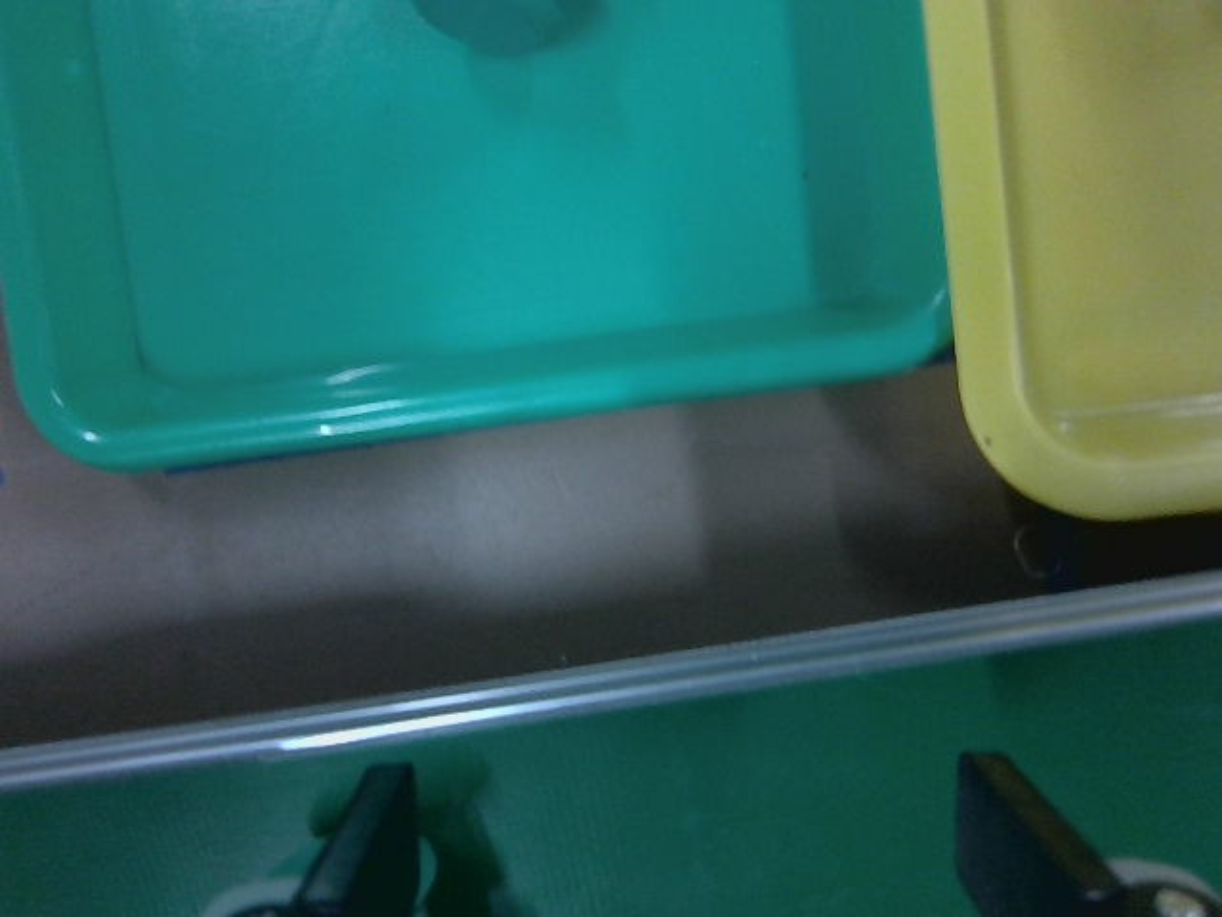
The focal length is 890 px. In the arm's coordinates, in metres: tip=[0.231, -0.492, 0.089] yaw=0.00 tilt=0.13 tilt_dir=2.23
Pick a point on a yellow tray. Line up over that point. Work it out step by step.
Yellow tray: at (1075, 106)
Where the gripper would land: (681, 732)
Error right in the picture: about 0.106 m
Error up in the picture: about 0.146 m
Picture right, in the arm's axes = (cos(yaw), sin(yaw)) = (cos(0.00), sin(0.00)) = (1.000, 0.000)
Picture up, in the arm's axes = (-sin(yaw), cos(yaw)) = (0.000, 1.000)
Move = error right * picture right + error up * picture up = 0.106 * (1.000, 0.000) + 0.146 * (0.000, 1.000) = (0.106, 0.146) m
Goal = tip + move = (0.231, -0.492) + (0.106, 0.146) = (0.337, -0.346) m
Length of the move = sqrt(0.106^2 + 0.146^2) = 0.180 m
Lined up already (within 0.02 m)? 0.180 >= 0.02, so no
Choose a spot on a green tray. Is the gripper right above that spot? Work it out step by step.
Green tray: at (312, 224)
Where the gripper would land: (681, 732)
Error right in the picture: about -0.101 m
Error up in the picture: about 0.125 m
Picture right, in the arm's axes = (cos(yaw), sin(yaw)) = (cos(0.00), sin(0.00)) = (1.000, 0.000)
Picture up, in the arm's axes = (-sin(yaw), cos(yaw)) = (0.000, 1.000)
Move = error right * picture right + error up * picture up = -0.101 * (1.000, 0.000) + 0.125 * (0.000, 1.000) = (-0.101, 0.125) m
Goal = tip + move = (0.231, -0.492) + (-0.101, 0.125) = (0.130, -0.367) m
Length of the move = sqrt((-0.101)^2 + 0.125^2) = 0.161 m
Lined up (within 0.02 m)? 0.161 >= 0.02, so no
